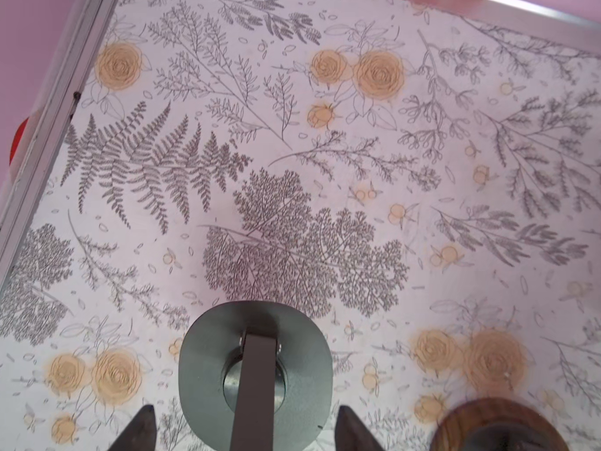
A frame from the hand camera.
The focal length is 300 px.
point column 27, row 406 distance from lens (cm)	18.6
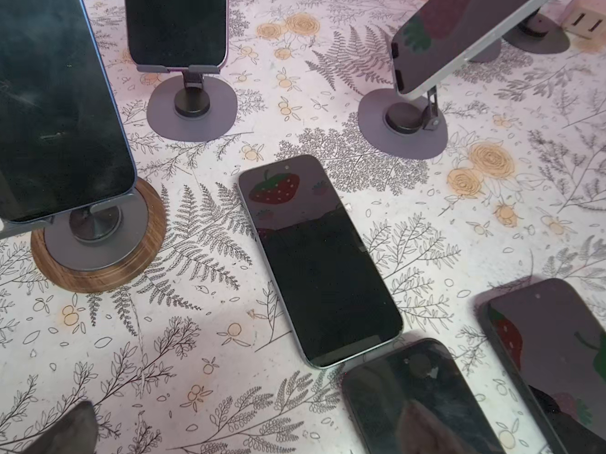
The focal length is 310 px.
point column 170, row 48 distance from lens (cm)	20.9
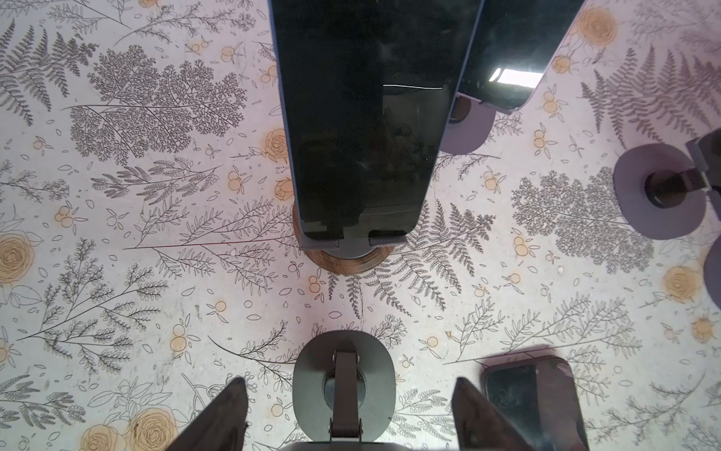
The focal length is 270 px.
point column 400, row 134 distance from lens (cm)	12.3
